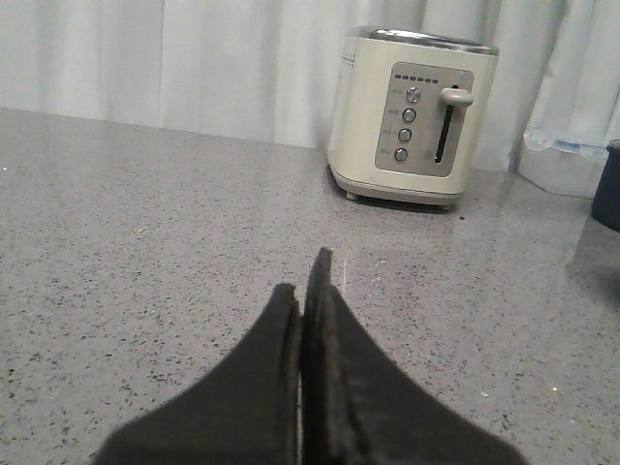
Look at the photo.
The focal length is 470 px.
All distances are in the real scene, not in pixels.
The direct distance between point (109, 209) and point (295, 341) works out to 36.7 centimeters.
Looking through the camera, point (496, 286) is about 37.7 centimeters away.
Comparing point (581, 132) with point (109, 209), the object at greater depth is point (581, 132).
Along the camera's viewing axis, point (338, 176) is 53.4 centimeters out.
A straight line from point (496, 286) to point (338, 176) would be 21.8 centimeters long.
Between point (586, 112) and point (295, 341), the one closer to the camera is point (295, 341).
Taking depth into account, point (581, 132) and point (586, 112) are 3.1 centimeters apart.
